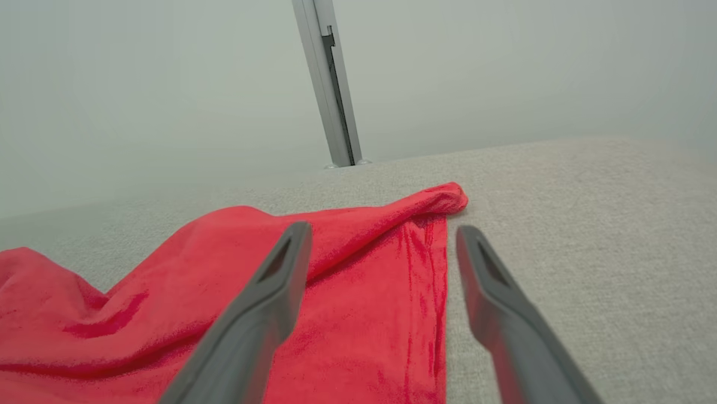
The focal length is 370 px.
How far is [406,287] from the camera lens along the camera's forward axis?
0.787ft

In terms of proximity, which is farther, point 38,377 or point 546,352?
point 38,377

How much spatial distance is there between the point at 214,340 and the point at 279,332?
0.02 meters

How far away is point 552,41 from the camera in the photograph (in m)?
0.61

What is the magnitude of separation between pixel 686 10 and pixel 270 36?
0.71 meters

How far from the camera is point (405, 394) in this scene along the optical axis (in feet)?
0.59

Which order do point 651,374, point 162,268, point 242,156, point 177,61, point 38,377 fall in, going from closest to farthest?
point 651,374
point 38,377
point 162,268
point 177,61
point 242,156

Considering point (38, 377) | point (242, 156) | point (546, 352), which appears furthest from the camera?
point (242, 156)

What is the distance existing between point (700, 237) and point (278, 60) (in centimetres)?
65.4

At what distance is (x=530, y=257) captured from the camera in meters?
0.25

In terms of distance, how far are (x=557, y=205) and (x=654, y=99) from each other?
1.773 feet

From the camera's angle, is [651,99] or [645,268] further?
[651,99]

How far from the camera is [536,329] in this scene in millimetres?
70

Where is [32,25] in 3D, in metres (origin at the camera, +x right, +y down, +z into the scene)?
(-0.597, -0.322, 0.695)

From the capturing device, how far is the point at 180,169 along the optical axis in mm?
819

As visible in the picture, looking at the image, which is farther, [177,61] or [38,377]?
[177,61]

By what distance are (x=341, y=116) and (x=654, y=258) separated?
595 mm

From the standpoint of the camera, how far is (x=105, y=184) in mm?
861

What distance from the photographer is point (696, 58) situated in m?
0.59

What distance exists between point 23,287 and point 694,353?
400 millimetres

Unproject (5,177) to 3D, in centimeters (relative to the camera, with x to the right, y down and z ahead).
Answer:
(-81.6, -5.7, 87.7)

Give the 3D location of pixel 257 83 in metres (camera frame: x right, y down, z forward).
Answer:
(-0.189, -0.221, 0.707)

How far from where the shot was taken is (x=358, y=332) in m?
0.22
